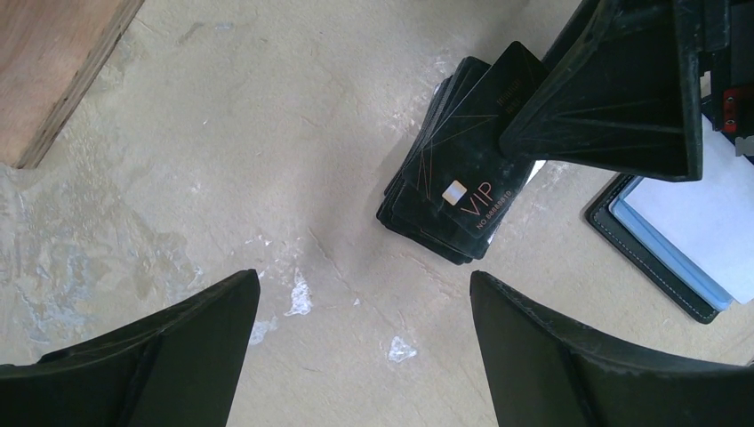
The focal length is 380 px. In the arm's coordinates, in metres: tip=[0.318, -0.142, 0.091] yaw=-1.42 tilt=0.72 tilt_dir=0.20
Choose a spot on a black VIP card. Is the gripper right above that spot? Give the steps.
Black VIP card: at (459, 173)
Where the gripper would land: (374, 241)
Error right in the picture ≈ 0.045 m
Error up in the picture ≈ 0.042 m
Picture right, in the arm's axes = (cos(yaw), sin(yaw)) = (cos(-1.42), sin(-1.42)) = (0.150, -0.989)
Picture up, in the arm's axes = (-sin(yaw), cos(yaw)) = (0.989, 0.150)
Move = error right × picture right + error up × picture up = 0.045 × (0.150, -0.989) + 0.042 × (0.989, 0.150) = (0.048, -0.038) m
New position = tip + move = (0.318, -0.142) + (0.048, -0.038) = (0.366, -0.180) m
Length of the move = √(0.048² + (-0.038)²) = 0.061 m
Lined up (within 0.02 m)? 0.061 ≥ 0.02, so no
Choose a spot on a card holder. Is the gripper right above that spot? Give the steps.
Card holder: at (600, 218)
Where the gripper would land: (374, 241)
Error right in the picture ≈ 0.132 m
Error up in the picture ≈ 0.016 m
Picture right, in the arm's axes = (cos(yaw), sin(yaw)) = (cos(-1.42), sin(-1.42)) = (0.150, -0.989)
Picture up, in the arm's axes = (-sin(yaw), cos(yaw)) = (0.989, 0.150)
Move = error right × picture right + error up × picture up = 0.132 × (0.150, -0.989) + 0.016 × (0.989, 0.150) = (0.036, -0.128) m
New position = tip + move = (0.318, -0.142) + (0.036, -0.128) = (0.354, -0.270) m
Length of the move = √(0.036² + (-0.128)²) = 0.133 m
Lined up (within 0.02 m)? 0.133 ≥ 0.02, so no
